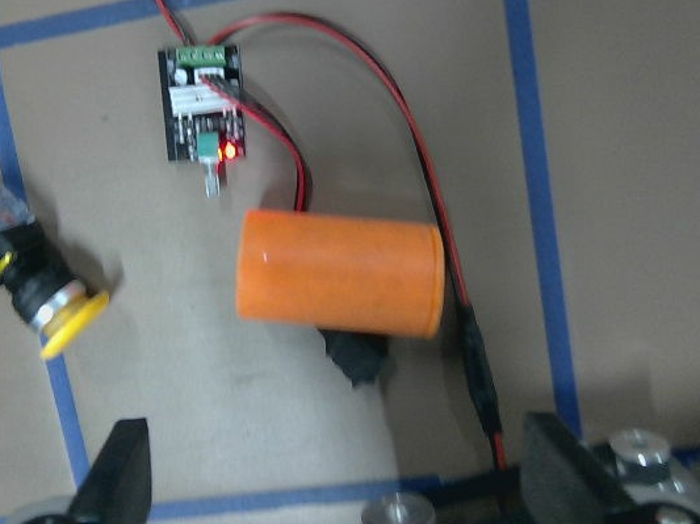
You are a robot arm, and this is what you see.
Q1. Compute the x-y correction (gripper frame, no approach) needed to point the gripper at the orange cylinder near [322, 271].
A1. Move the gripper 0.1 in right and 1.0 in up.

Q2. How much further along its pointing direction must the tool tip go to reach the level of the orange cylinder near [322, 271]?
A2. Close to 3.3 in.

